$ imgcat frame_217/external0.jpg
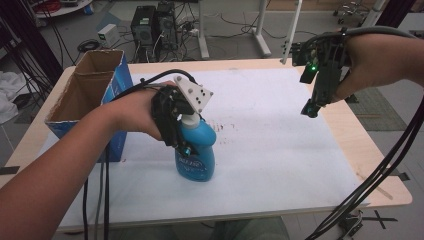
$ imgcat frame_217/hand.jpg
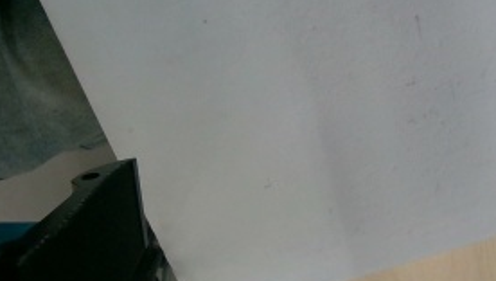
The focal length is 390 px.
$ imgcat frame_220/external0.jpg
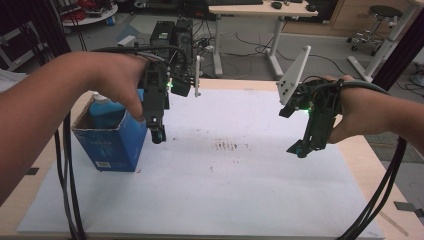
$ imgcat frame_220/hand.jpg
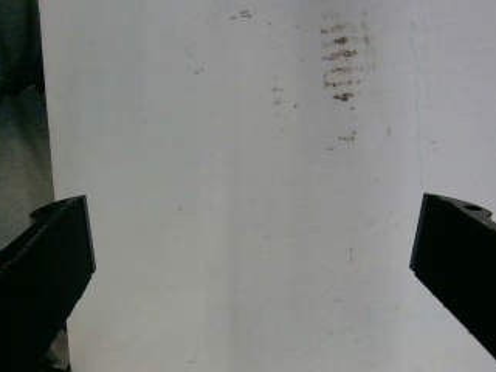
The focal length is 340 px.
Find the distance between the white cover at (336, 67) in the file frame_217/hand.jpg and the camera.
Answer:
26.9 cm.
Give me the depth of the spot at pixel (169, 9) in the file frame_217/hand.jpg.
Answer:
26.9 cm.
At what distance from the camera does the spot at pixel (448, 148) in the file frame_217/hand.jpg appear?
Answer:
27.7 cm.
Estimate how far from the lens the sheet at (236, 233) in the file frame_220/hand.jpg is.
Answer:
27.2 cm.
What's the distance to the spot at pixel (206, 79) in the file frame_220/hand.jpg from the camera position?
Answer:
26.7 cm.
